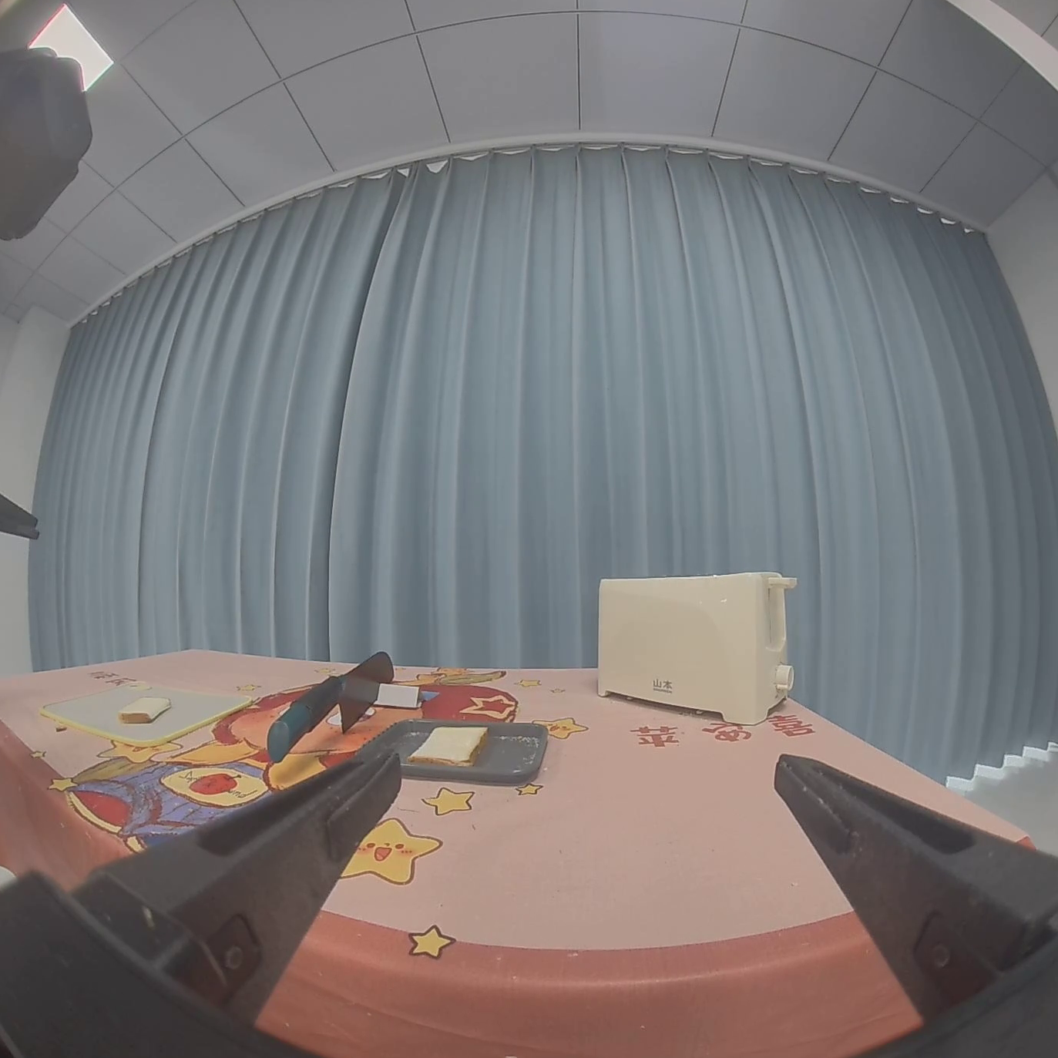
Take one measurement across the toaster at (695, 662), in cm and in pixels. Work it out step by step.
Real span ≈ 15.0 cm
Opposite edges: (695, 709), (697, 576)
Span in pixels = √((697 - 695)² + (709 - 576)²) = 133 px
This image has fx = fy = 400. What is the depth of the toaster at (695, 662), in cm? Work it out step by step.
Depth = focal length · real span / span in pixels = 400 · 15.0 / 133 = 45.1 cm
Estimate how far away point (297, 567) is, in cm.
120.8
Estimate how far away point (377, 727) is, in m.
0.39
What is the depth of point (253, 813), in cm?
5.2
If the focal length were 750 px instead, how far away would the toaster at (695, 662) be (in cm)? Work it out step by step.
Depth = focal length · real span / span in pixels = 750 · 15.0 / 133 = 84.6 cm
